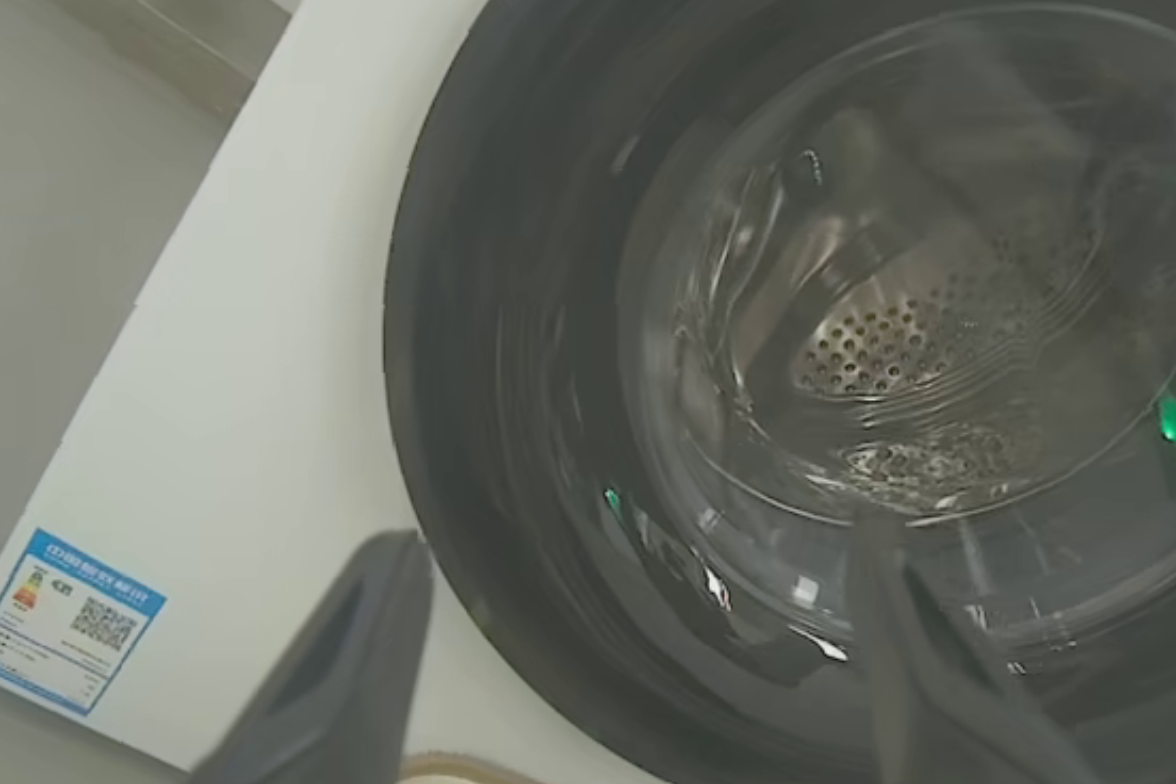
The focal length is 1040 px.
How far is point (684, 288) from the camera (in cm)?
45.8
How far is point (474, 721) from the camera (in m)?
0.556
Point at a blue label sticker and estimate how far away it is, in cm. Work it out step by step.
Position in the image: (75, 610)
Endpoints: (3, 594), (125, 660)
Apparent size = sqrt((125 - 3)**2 + (660 - 594)**2) = 139 px
Real size ~ 6.7 cm
Depth = focal length * real size / apparent size = 1040 * 6.7 / 139 = 50.1 cm
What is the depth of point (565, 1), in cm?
35.0
